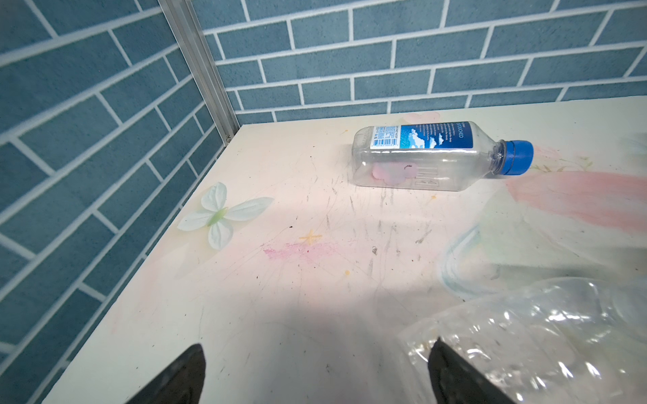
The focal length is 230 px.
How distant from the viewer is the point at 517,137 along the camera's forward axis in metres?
0.304

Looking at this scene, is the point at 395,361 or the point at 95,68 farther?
the point at 95,68

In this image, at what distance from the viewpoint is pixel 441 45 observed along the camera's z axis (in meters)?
0.356

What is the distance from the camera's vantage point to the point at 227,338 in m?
0.174

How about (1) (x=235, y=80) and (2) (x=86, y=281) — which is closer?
(2) (x=86, y=281)

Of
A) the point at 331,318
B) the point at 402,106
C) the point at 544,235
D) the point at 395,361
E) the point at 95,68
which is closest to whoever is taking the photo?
the point at 395,361

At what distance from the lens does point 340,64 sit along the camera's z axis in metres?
0.390

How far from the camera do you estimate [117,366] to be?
170 mm

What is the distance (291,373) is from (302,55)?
0.410m

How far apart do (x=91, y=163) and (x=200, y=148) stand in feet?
0.603

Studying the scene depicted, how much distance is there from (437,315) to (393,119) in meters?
0.291

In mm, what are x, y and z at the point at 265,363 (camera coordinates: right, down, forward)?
(-43, 112, 158)

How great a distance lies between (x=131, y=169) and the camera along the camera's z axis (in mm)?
308

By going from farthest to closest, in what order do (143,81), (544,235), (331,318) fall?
(143,81), (544,235), (331,318)

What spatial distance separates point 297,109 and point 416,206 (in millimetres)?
304

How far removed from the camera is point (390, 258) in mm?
207

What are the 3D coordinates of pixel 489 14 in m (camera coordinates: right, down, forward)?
(0.217, -0.228, 0.329)

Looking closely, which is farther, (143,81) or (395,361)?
(143,81)

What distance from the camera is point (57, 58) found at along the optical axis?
0.783 ft

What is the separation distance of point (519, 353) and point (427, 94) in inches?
14.37

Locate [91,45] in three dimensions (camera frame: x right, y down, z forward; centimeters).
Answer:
(-27.0, -17.0, 27.0)

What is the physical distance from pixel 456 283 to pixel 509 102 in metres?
0.353

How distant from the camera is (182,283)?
0.713 ft
